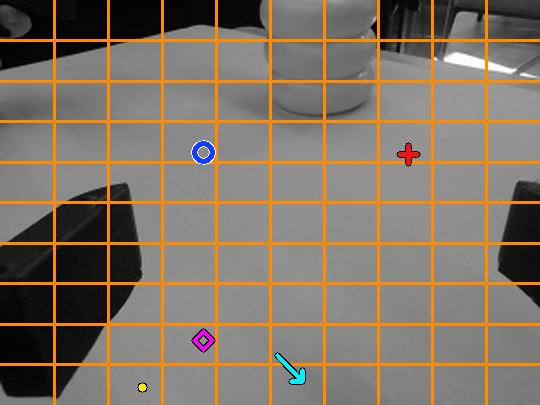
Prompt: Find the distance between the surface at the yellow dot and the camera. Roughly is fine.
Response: 15 centimetres

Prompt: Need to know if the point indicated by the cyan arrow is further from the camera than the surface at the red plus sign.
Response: No

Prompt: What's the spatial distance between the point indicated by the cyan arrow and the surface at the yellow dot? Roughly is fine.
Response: 7 centimetres

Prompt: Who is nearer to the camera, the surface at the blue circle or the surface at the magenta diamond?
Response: The surface at the magenta diamond

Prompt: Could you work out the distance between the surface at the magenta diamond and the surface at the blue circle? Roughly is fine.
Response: 17 centimetres

